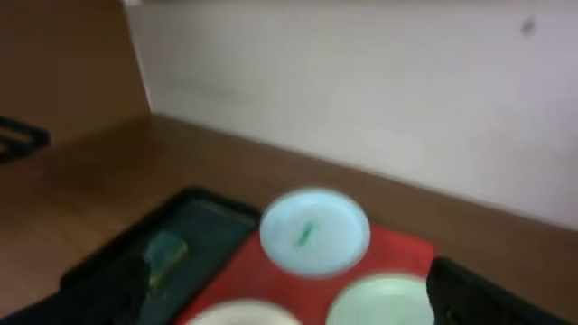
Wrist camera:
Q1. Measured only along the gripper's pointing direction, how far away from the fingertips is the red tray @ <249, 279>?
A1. Around 25.8 cm

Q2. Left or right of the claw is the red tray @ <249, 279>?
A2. Left

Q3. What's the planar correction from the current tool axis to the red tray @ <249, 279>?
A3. Left by 5.7 cm, down by 27.6 cm

